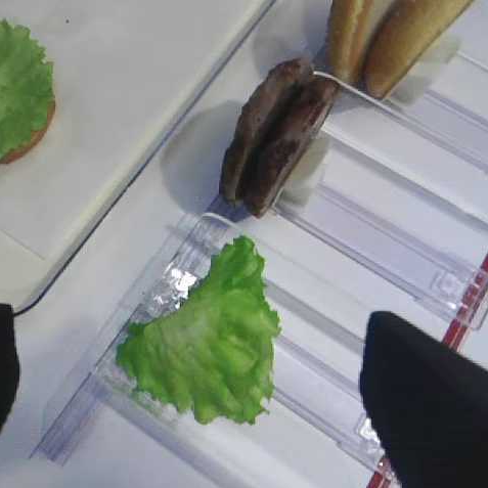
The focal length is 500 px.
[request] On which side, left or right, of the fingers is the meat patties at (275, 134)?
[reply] right
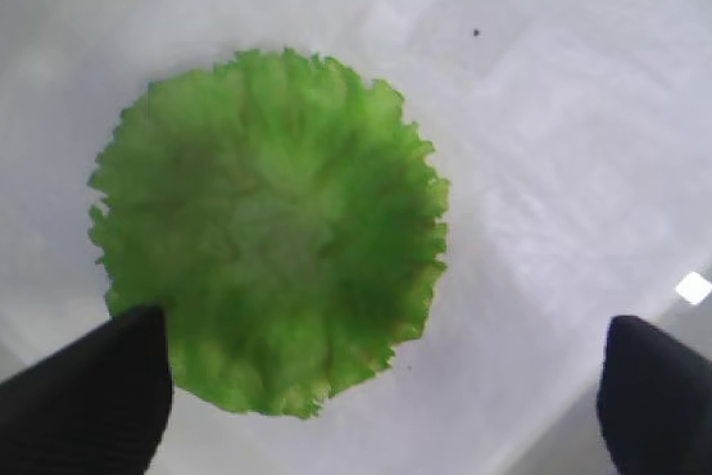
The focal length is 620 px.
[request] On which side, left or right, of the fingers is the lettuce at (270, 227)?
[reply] left
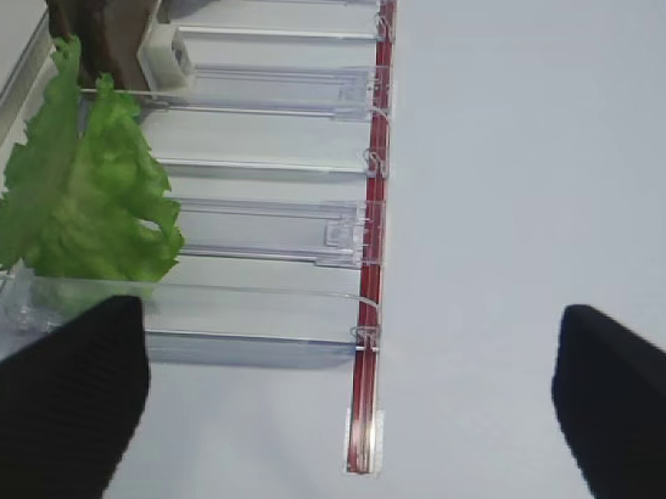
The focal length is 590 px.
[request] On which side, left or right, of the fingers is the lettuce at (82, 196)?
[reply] left
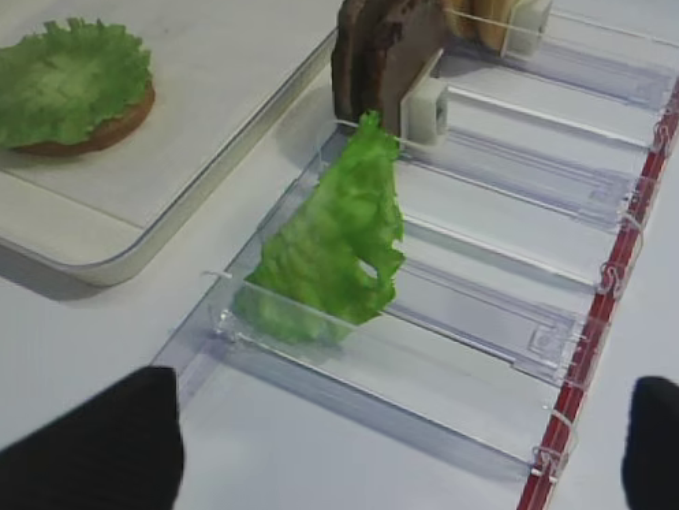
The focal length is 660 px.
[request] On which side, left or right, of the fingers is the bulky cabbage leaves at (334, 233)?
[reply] left
